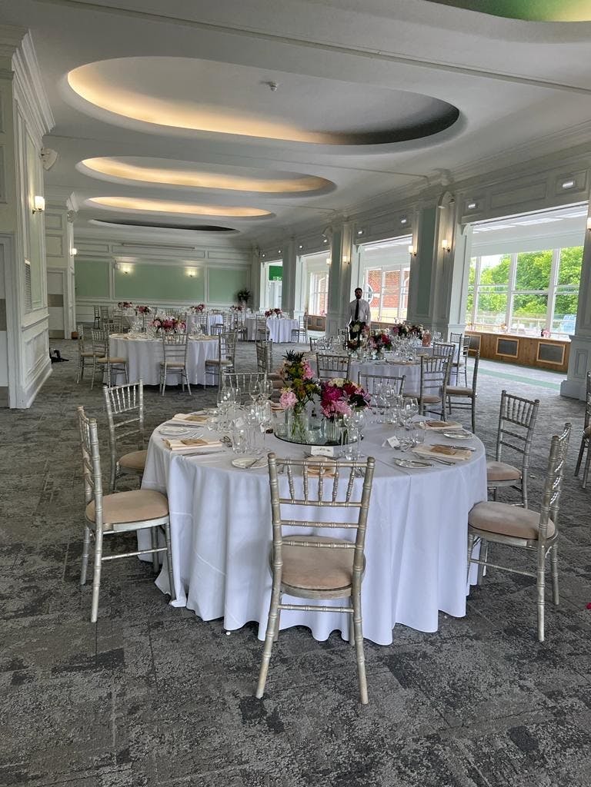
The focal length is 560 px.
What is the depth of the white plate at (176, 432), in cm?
321.9
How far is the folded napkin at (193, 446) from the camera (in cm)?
296.3
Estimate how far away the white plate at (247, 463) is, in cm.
266.2
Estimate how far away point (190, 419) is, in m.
3.582
